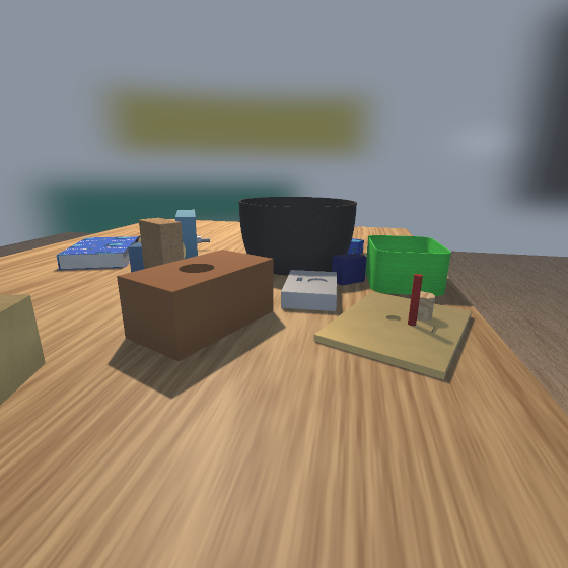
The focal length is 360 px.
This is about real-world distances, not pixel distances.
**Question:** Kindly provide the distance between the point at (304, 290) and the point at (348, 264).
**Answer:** 0.132 m.

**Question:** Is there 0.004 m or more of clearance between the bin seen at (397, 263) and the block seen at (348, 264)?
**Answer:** Yes.

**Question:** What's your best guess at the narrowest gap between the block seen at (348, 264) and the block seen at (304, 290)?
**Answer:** 0.010 m.

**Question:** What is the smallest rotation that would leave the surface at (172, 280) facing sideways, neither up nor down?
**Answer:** 90°.

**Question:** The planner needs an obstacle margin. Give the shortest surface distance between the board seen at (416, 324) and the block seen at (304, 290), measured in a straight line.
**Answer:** 0.019 m.

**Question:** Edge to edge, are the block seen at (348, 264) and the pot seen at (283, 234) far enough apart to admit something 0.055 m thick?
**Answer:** No.

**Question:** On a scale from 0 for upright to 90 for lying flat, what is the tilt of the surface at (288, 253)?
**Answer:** 13°.

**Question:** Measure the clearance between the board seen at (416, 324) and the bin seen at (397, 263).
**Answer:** 0.026 m.

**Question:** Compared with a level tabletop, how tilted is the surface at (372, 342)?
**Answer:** 0°.

